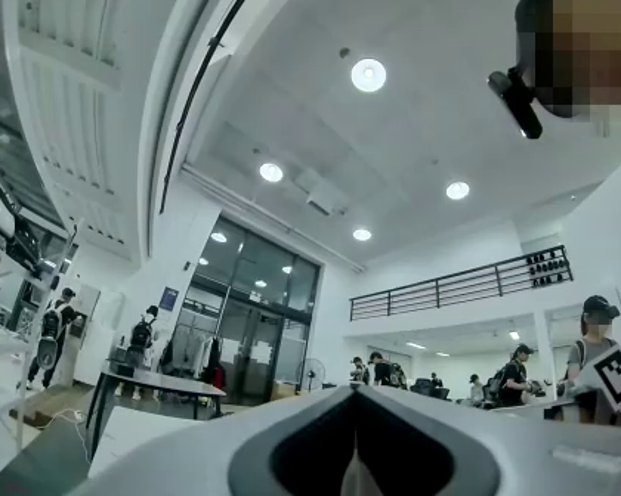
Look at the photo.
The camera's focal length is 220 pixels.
What's the distance from my viewpoint to the surface at (402,139)?
Answer: 4.46m
How long would a straight line from the surface at (163,195) to the surface at (287,353) be?
Answer: 4.85m
Depth ordering question: the surface at (287,353) in front of the surface at (349,263) relative to the camera? Reply YES or NO.
Answer: YES
Compare the surface at (163,195) with the surface at (330,322): which one is closer to the camera?
Answer: The surface at (163,195)
Depth of the surface at (355,335) from the viewer?
Answer: 6.34m
Give an estimate of the distance between the surface at (330,322) and the surface at (402,139).
Answer: 5.37m
